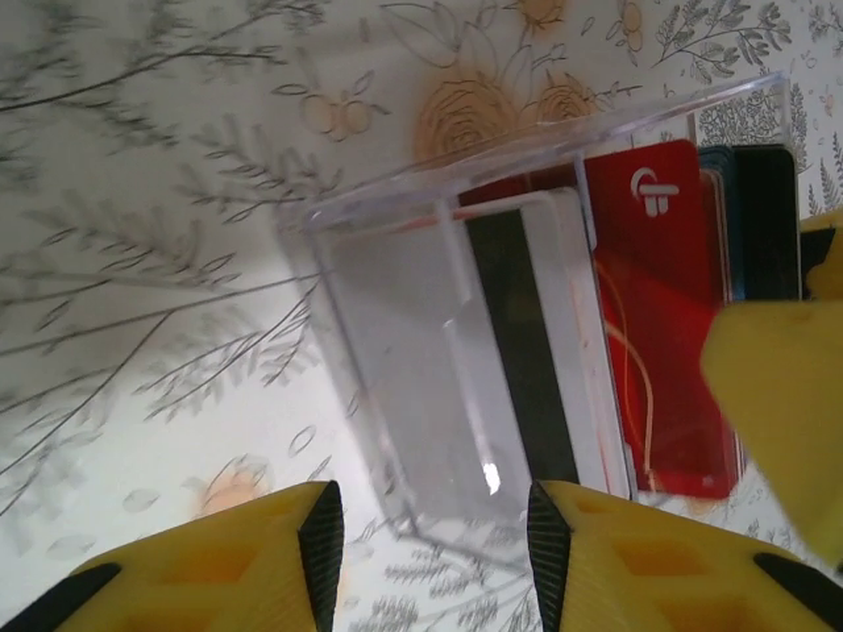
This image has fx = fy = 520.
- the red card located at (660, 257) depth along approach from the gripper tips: 1.4in
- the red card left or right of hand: right
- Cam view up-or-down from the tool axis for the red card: up
